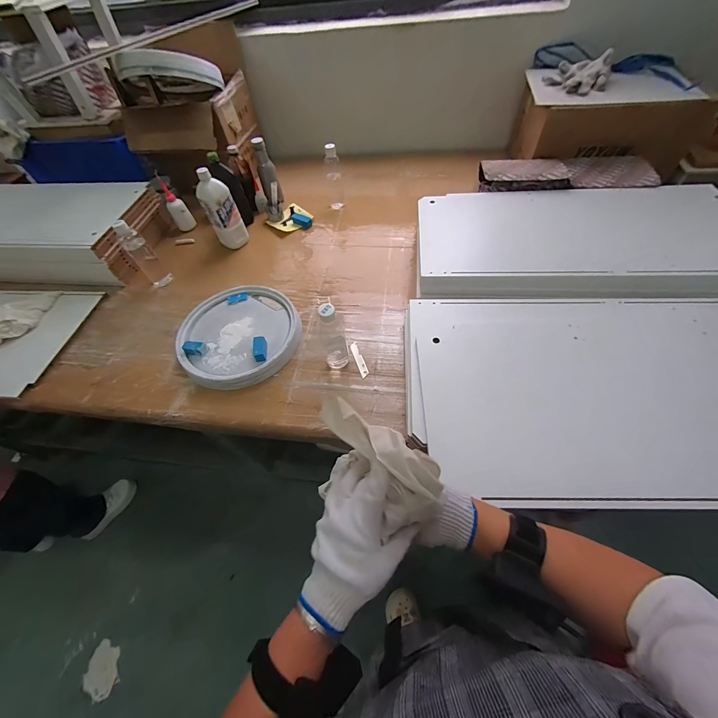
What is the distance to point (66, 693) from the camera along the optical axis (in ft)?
3.271

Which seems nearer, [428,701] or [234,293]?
[428,701]

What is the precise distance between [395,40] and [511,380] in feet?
4.358

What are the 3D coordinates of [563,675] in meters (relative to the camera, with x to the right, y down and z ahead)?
(0.144, 0.222, 0.212)

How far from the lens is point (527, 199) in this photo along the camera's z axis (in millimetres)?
867

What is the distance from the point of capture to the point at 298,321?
771mm

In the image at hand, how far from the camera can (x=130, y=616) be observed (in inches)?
44.40

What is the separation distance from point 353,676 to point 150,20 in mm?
1950

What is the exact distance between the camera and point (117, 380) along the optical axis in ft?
2.418

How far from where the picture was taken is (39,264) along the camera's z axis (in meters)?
1.202

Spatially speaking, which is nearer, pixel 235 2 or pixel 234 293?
pixel 234 293

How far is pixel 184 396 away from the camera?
2.272 feet

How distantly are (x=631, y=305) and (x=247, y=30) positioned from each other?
5.118 feet

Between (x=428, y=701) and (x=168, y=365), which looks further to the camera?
(x=168, y=365)

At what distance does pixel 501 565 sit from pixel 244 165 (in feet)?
4.097

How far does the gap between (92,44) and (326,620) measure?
5.984 ft

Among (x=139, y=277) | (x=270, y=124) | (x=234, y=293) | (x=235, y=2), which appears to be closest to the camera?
(x=234, y=293)

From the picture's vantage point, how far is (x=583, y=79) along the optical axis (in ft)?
3.093

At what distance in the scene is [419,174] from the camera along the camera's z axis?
125.0cm

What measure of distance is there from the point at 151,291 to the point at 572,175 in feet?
4.290

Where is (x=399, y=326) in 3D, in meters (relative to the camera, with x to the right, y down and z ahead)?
(0.102, -0.082, 0.762)

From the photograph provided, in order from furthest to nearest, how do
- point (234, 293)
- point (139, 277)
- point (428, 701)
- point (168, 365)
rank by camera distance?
point (139, 277) > point (234, 293) > point (168, 365) > point (428, 701)

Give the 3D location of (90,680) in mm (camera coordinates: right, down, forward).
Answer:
(-909, 1086, 1019)
